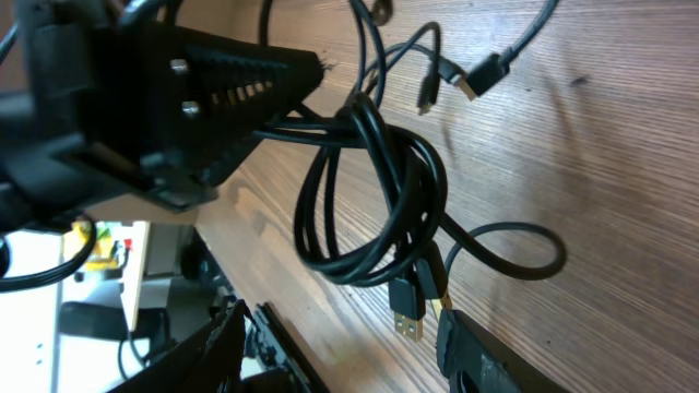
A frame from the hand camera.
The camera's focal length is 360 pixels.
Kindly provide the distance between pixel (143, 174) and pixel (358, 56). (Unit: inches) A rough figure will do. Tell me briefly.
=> Going straight from pixel (143, 174) to pixel (358, 56) covers 13 in.
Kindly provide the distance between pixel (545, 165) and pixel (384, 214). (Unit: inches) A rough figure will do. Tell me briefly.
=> Going straight from pixel (545, 165) to pixel (384, 214) covers 7 in.
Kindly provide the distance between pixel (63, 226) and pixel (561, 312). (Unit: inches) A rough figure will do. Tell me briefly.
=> Going straight from pixel (63, 226) to pixel (561, 312) covers 12 in.
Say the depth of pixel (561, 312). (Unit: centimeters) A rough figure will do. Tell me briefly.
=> Pixel (561, 312) is at a depth of 25 cm.
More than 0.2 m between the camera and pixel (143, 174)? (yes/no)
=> No
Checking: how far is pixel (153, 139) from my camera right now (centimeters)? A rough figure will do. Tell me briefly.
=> Seen from the camera, pixel (153, 139) lies at a depth of 13 cm.
